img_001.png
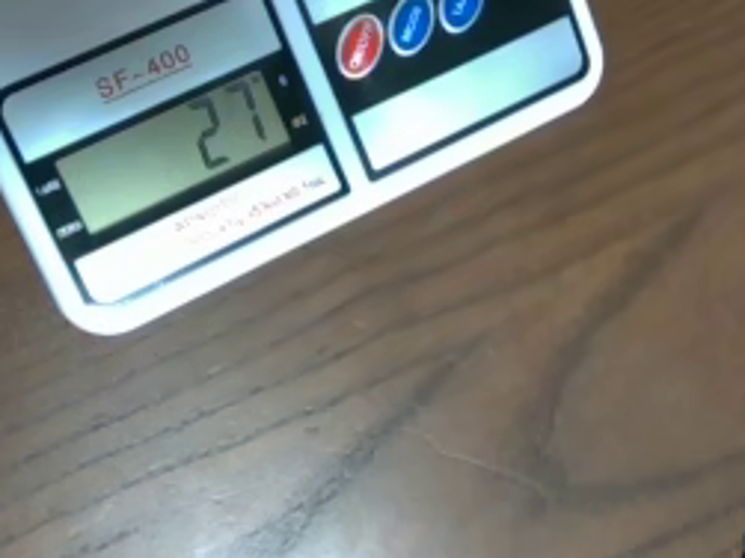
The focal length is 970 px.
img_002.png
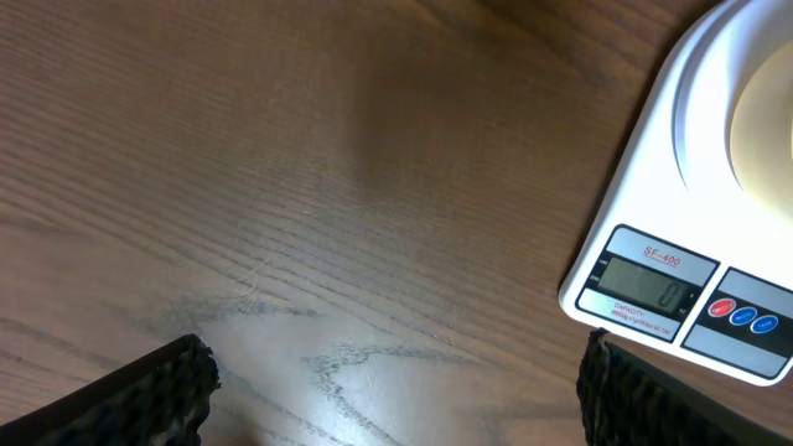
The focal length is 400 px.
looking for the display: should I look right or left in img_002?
Right.
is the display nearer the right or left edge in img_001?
Left.
